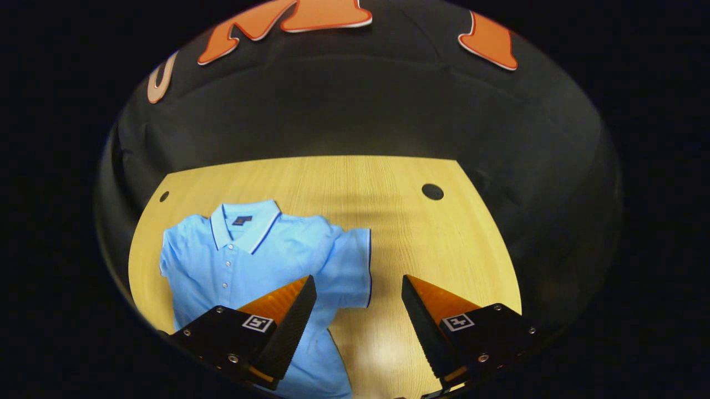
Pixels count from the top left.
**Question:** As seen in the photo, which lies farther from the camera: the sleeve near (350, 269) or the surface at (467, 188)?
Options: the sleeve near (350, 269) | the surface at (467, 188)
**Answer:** the surface at (467, 188)

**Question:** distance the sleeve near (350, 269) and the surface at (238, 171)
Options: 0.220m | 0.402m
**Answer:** 0.402m

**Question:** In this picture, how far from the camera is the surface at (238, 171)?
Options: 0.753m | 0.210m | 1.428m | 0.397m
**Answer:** 0.397m

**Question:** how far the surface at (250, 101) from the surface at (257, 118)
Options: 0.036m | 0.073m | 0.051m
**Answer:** 0.051m

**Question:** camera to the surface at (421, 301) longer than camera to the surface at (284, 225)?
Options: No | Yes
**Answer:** No

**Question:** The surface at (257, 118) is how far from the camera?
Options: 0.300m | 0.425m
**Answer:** 0.300m

